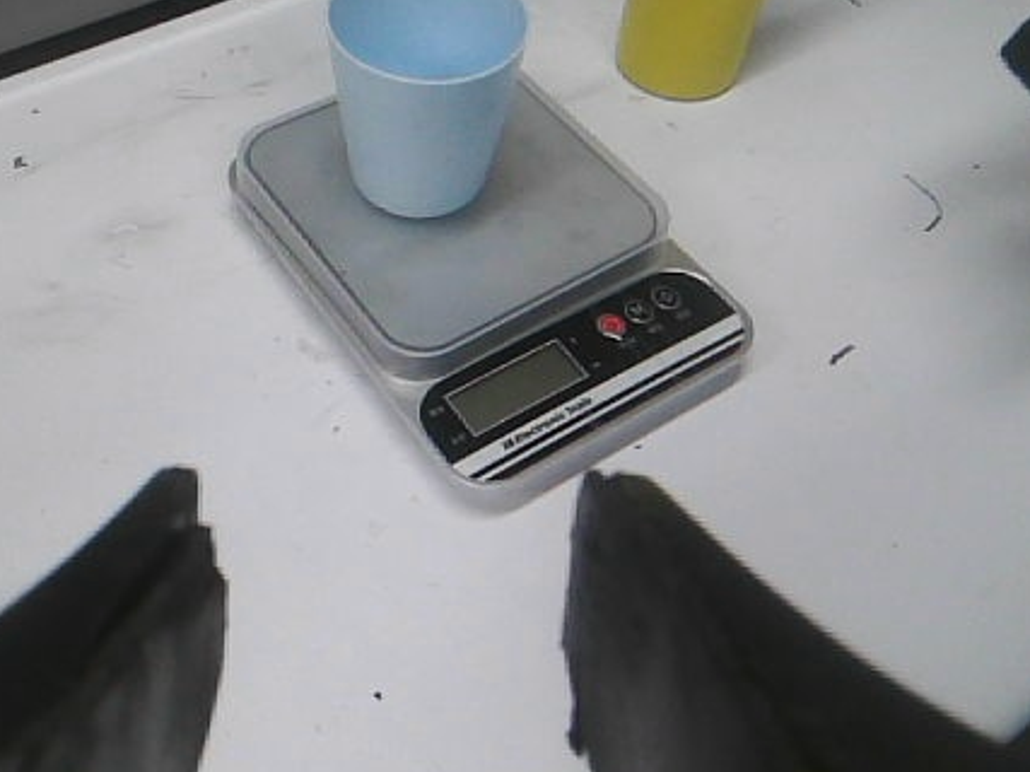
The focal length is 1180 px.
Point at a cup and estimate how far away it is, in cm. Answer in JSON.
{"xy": [425, 32], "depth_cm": 46.5}
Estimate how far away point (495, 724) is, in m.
0.384
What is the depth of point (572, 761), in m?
0.376
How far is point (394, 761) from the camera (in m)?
0.376
